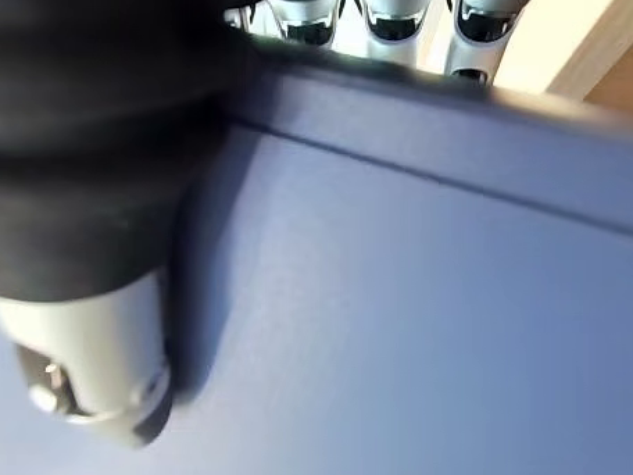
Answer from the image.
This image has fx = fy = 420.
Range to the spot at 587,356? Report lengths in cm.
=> Around 7.0 centimetres
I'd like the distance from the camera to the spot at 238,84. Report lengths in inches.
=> Around 2.8 inches
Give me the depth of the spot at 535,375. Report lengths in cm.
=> Around 7.5 centimetres
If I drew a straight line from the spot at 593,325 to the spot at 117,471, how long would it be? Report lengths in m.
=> Around 0.140 metres
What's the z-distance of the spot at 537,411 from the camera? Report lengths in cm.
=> Around 7.6 centimetres
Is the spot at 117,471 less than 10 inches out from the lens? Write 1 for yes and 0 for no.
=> 1
